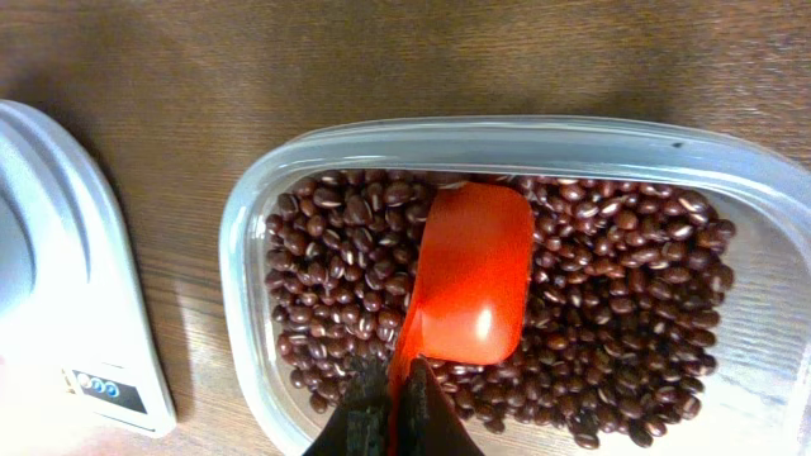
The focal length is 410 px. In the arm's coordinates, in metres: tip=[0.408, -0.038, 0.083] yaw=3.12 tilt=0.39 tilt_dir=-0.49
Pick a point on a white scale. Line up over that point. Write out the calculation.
White scale: at (74, 323)
Spot straight below the gripper: (475, 257)
Error right in the picture ≈ -0.243 m
Error up in the picture ≈ -0.066 m
Picture right, in the arm's axes = (cos(yaw), sin(yaw)) = (cos(3.12), sin(3.12)) = (-1.000, 0.022)
Picture up, in the arm's axes = (-sin(yaw), cos(yaw)) = (-0.022, -1.000)
Move = error right × picture right + error up × picture up = -0.243 × (-1.000, 0.022) + (-0.066) × (-0.022, -1.000) = (0.244, 0.061) m
Target = tip + move = (0.408, -0.038) + (0.244, 0.061) = (0.652, 0.023) m
Length of the move = √(0.244² + 0.061²) = 0.252 m
Lined up before moving (within 0.02 m)? 0.252 ≥ 0.02, so no
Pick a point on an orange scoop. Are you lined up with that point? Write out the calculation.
Orange scoop: at (469, 299)
Spot straight below the gripper: (475, 257)
Error right in the picture ≈ 0.011 m
Error up in the picture ≈ 0.012 m, after correcting for the viewing angle (in raw pixels, the point is below the landing spot)
Picture right, in the arm's axes = (cos(yaw), sin(yaw)) = (cos(3.12), sin(3.12)) = (-1.000, 0.022)
Picture up, in the arm's axes = (-sin(yaw), cos(yaw)) = (-0.022, -1.000)
Move = error right × picture right + error up × picture up = 0.011 × (-1.000, 0.022) + 0.012 × (-0.022, -1.000) = (-0.011, -0.012) m
Target = tip + move = (0.408, -0.038) + (-0.011, -0.012) = (0.397, -0.050) m
Length of the move = √((-0.011)² + (-0.012)²) = 0.016 m
Lined up (within 0.02 m)? 0.016 < 0.02, so yes
